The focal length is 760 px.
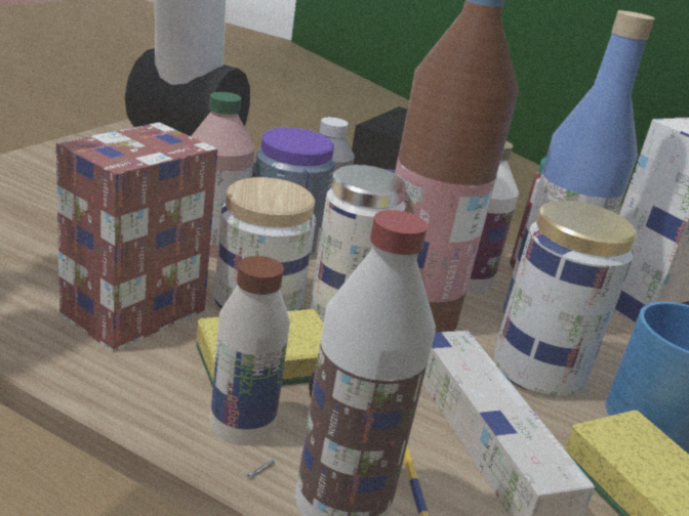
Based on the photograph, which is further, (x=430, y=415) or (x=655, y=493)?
(x=430, y=415)

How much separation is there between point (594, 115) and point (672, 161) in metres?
0.128

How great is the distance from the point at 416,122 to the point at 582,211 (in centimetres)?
15.6

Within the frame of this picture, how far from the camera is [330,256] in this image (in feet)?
2.131

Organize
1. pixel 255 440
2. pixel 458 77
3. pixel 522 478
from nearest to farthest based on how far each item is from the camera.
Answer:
pixel 522 478, pixel 255 440, pixel 458 77

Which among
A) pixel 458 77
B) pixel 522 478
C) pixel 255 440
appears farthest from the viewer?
pixel 458 77

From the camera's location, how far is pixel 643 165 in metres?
0.765

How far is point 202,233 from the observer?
64.9 centimetres

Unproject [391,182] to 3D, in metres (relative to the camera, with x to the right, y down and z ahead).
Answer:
(0.039, -0.063, 0.641)

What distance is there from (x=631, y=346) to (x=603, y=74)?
233 mm

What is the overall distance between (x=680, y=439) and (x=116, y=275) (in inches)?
18.17

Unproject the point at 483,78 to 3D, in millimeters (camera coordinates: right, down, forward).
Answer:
(110, -142, 604)

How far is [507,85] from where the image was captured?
0.614m

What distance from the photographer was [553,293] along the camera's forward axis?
24.10 inches

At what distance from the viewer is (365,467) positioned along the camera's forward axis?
45.9 cm

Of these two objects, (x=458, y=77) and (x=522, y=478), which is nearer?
(x=522, y=478)

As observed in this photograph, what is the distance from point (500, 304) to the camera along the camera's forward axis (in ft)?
2.593

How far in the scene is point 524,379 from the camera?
25.65 inches

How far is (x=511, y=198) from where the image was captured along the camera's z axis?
76.4 centimetres

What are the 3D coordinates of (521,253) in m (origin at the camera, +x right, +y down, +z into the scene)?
(0.172, -0.004, 0.743)

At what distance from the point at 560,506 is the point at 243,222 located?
32.9cm

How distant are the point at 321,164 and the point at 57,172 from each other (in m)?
0.268

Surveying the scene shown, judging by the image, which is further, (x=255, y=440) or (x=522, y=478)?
(x=255, y=440)
